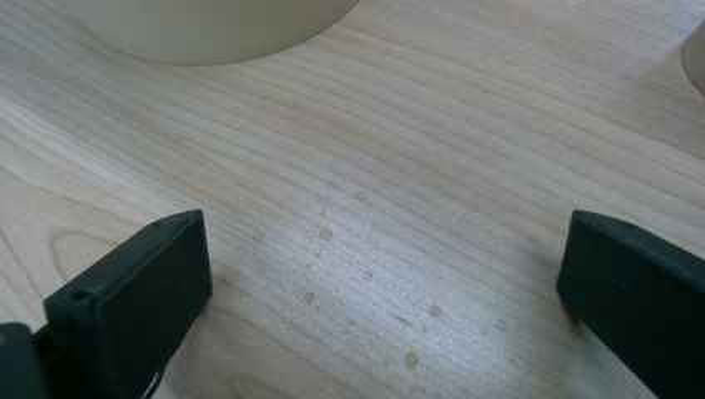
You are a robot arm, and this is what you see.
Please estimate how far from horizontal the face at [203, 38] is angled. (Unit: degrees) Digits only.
87
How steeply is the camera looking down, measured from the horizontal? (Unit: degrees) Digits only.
64
